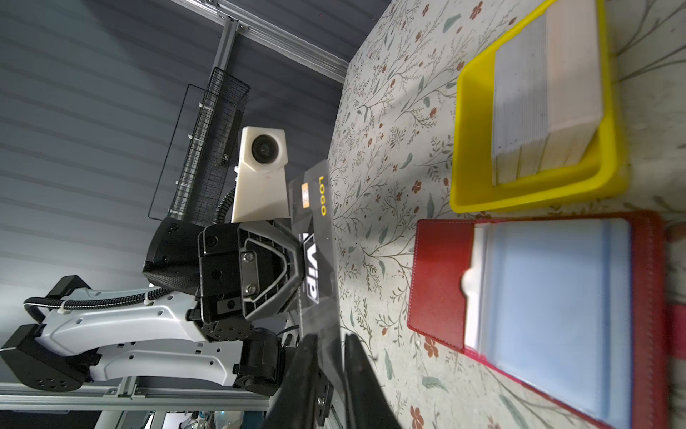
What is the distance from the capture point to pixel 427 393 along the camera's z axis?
22.2 centimetres

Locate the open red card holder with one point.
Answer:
(438, 282)

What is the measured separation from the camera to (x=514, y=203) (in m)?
0.149

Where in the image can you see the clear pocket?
(549,297)

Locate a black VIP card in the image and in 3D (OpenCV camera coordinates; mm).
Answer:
(315, 222), at (-7, 5, 106)

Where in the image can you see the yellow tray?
(520, 197)

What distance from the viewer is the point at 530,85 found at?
15.0 centimetres

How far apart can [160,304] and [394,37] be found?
1.914ft

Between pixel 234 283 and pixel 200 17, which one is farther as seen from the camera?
pixel 200 17

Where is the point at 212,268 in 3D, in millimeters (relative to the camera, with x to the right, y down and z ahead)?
(-88, 41, 179)

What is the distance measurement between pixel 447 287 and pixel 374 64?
50.7cm

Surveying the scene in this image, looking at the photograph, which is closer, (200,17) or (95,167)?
(95,167)

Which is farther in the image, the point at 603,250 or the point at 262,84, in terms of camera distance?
the point at 262,84

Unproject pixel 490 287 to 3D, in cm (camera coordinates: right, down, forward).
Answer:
(12.1, 5.5, 18.2)

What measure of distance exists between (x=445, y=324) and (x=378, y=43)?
1.920 feet

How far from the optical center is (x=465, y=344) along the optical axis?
19.3 centimetres

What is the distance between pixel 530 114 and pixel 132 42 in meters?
0.880

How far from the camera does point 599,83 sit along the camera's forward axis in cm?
11.7

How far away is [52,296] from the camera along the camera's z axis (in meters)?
0.304

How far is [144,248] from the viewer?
632 millimetres

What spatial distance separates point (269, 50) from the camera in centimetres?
75.7
